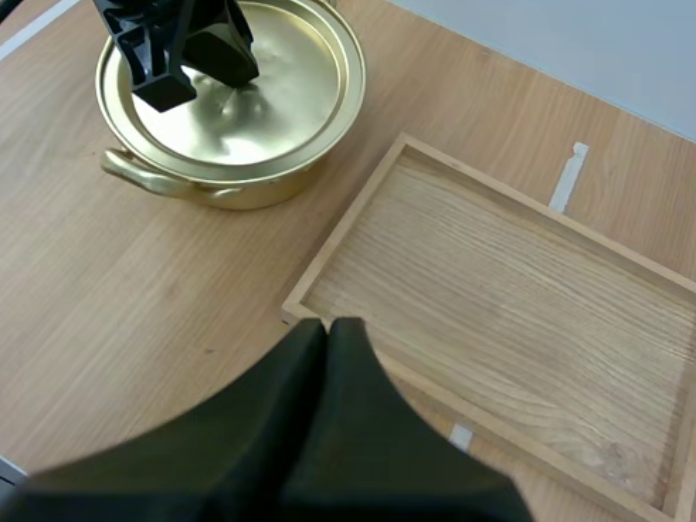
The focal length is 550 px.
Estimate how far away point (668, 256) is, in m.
0.414
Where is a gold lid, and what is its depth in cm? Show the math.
Location: (262, 131)
Endpoints: (128, 148), (347, 25)
Span in the image = sqrt((347 - 128)**2 + (148 - 25)**2) = 251 px
Physical span ~ 16.7 cm
Distance from the camera = focal length * physical span / span in the image = 550 * 16.7 / 251 = 36.6 cm
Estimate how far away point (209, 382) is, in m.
0.332
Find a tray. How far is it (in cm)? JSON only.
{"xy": [557, 342], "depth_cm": 36.3}
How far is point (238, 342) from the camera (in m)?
0.346
